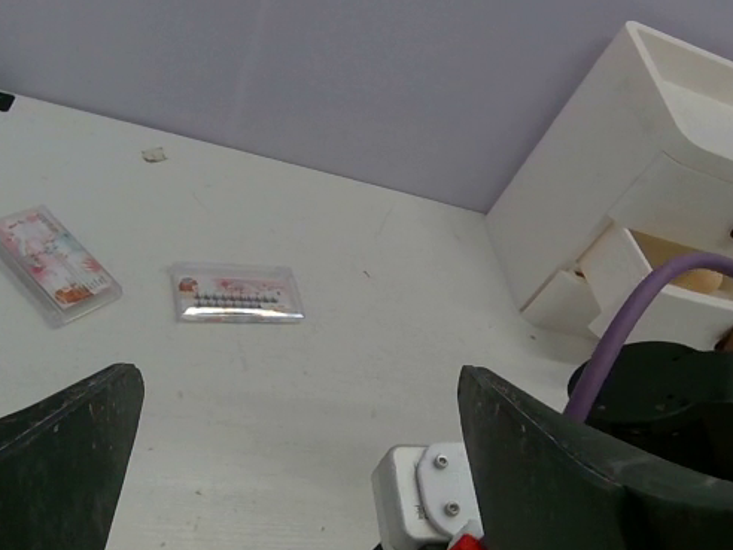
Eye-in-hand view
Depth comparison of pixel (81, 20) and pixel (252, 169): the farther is pixel (252, 169).
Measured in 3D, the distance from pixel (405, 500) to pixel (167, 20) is 22 inches.
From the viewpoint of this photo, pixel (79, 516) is 4 inches away.
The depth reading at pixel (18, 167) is 21 inches.
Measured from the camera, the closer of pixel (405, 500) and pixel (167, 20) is pixel (405, 500).
